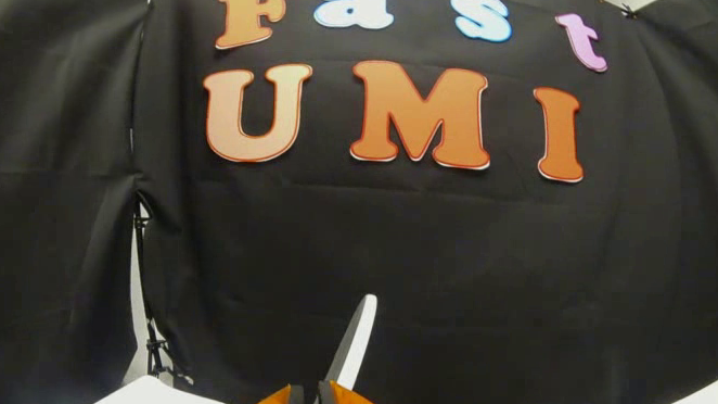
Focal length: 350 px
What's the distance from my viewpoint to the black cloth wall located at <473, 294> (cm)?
94.5
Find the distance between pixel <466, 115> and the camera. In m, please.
0.947
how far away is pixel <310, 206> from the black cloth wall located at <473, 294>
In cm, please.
56.0
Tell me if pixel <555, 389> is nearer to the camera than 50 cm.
No
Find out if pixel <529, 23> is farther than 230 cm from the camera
No
